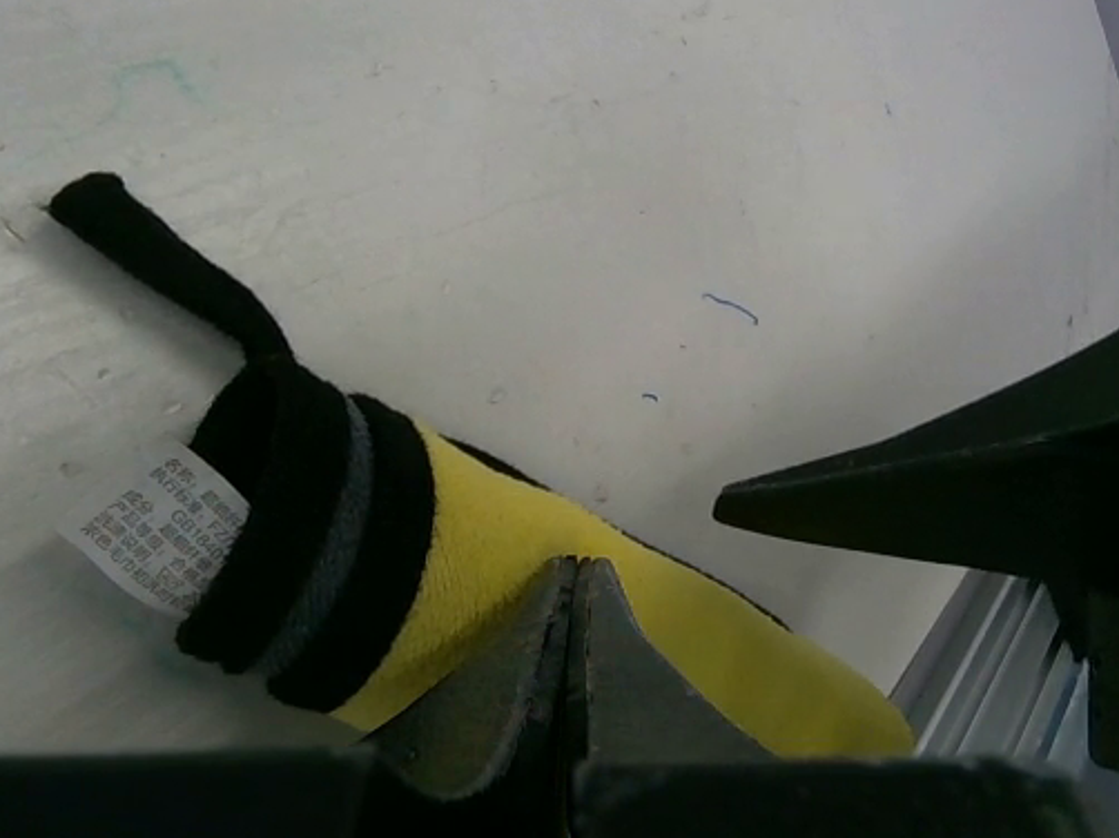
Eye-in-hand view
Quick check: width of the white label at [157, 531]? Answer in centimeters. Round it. 2 cm
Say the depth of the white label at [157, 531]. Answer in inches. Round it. 5 in
